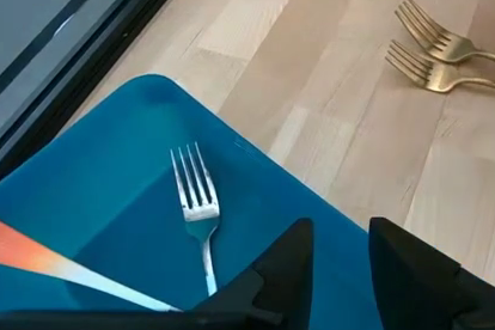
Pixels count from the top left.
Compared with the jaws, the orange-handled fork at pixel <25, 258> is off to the left.
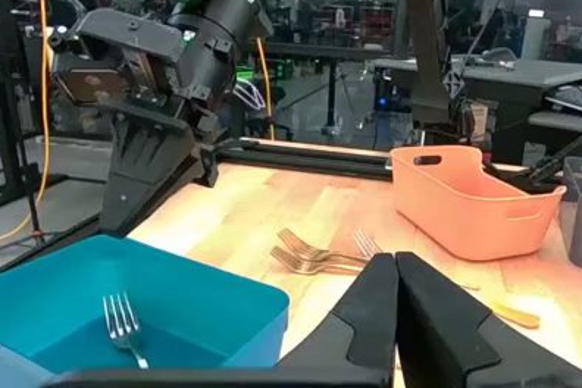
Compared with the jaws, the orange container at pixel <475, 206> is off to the right.
